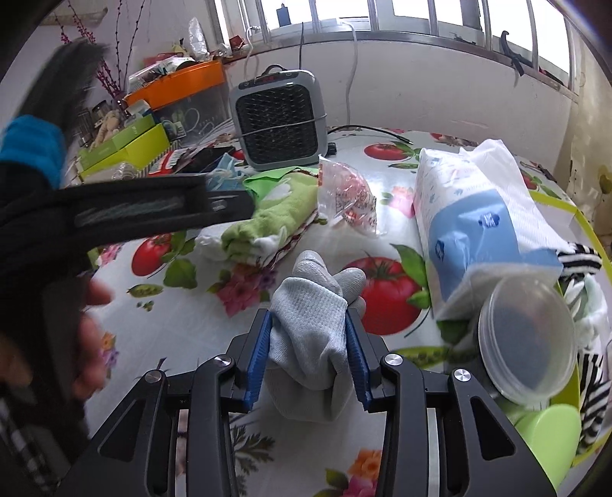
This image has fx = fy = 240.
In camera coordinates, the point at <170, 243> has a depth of 9.3 inches.
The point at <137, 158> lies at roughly 15.0 inches from the camera.
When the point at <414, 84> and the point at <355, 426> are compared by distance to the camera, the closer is the point at <355, 426>.
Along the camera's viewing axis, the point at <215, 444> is 1.6 inches out.
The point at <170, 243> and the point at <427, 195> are 10.2 inches apart.
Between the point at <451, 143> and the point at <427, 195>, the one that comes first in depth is the point at <427, 195>.
